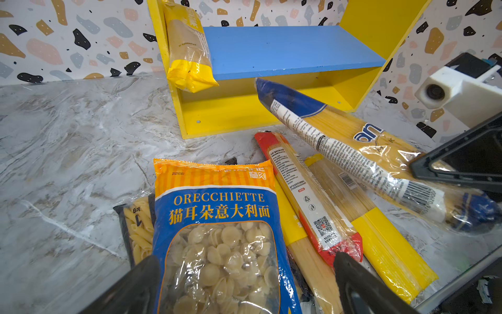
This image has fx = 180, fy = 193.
**State the position of the yellow spaghetti pack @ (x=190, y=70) relative to the fingertips of the gripper as x, y, z values in inches, with the camera axes being x right, y down, z forward.**
(-3.4, -7.4, 6.9)

